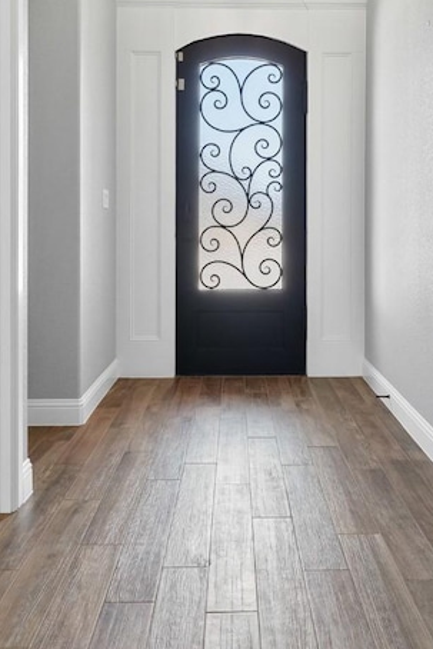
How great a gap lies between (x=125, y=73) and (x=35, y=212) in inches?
64.9

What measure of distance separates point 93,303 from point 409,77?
2052mm

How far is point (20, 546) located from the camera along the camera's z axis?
2.95 meters

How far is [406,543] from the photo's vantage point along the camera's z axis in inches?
115

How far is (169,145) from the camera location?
5691mm

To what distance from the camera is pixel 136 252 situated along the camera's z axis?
575 centimetres

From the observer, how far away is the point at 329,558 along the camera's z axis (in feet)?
9.21

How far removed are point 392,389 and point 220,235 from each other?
160 centimetres

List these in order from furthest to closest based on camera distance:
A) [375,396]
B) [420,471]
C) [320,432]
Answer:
[375,396], [320,432], [420,471]

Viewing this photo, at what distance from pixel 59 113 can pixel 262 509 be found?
2235 mm

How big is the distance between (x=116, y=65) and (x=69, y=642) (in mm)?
4145

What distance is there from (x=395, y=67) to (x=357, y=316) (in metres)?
1.75

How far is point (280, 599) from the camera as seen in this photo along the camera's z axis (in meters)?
2.52

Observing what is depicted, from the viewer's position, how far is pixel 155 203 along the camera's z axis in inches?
226

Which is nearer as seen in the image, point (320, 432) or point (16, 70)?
point (16, 70)

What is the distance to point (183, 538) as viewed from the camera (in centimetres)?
300

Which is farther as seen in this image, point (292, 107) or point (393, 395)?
point (292, 107)

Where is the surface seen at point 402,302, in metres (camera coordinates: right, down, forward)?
(0.94, -0.12, 4.53)

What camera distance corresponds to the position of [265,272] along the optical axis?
5819 mm

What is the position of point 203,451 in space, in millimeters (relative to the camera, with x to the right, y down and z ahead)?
(-55, 557, 4075)

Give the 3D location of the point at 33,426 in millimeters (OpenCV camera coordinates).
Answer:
(-905, 498, 4552)

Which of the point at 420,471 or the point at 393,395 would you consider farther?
the point at 393,395

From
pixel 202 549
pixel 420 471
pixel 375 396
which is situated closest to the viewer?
pixel 202 549
